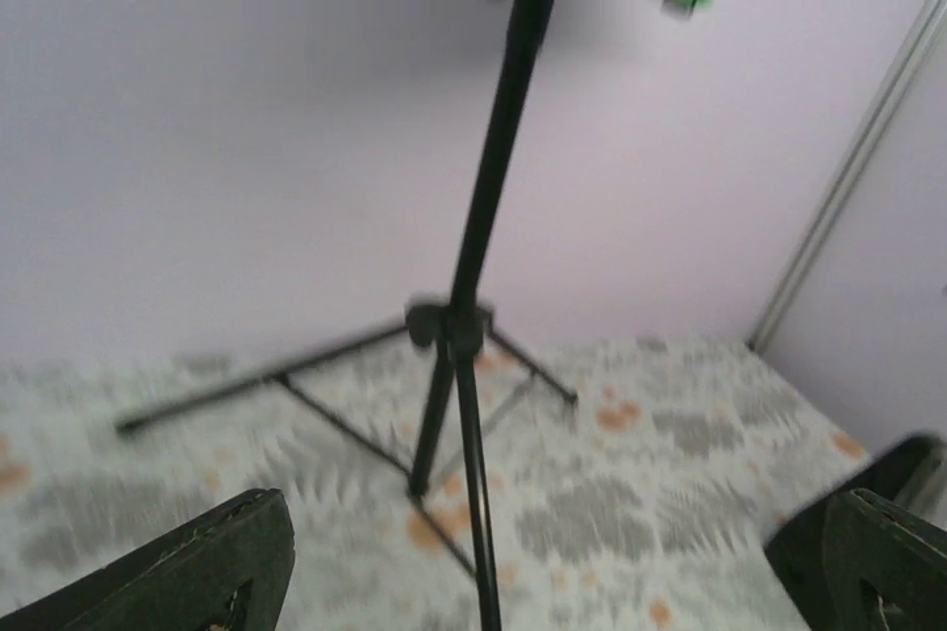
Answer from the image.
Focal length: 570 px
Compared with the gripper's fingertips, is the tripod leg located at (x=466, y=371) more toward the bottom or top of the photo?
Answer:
top
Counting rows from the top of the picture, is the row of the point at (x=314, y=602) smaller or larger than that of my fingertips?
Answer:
larger
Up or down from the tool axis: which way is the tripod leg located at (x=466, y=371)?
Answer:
down
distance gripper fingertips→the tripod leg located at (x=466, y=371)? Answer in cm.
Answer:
around 30.7 centimeters
